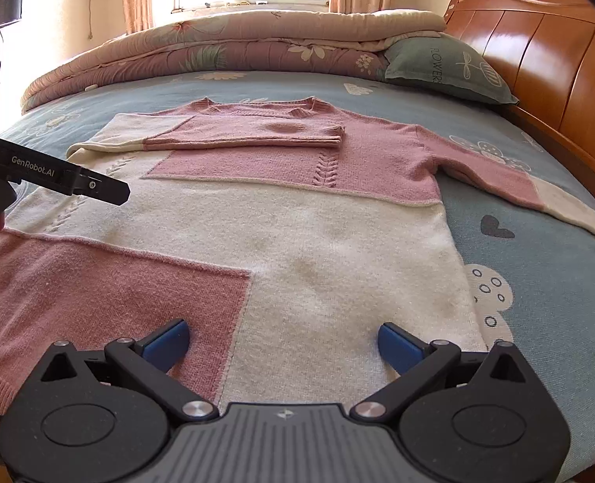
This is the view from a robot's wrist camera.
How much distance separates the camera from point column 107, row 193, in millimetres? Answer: Roughly 179 mm
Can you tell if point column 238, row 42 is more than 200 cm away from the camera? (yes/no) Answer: No
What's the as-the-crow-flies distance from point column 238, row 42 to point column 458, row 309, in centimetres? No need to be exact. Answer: Roughly 99 cm
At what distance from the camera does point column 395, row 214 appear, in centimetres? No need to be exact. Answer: Roughly 23 cm
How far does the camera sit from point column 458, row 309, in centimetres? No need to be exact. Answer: Roughly 16 cm
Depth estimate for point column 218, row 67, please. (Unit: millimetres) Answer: Roughly 824 mm
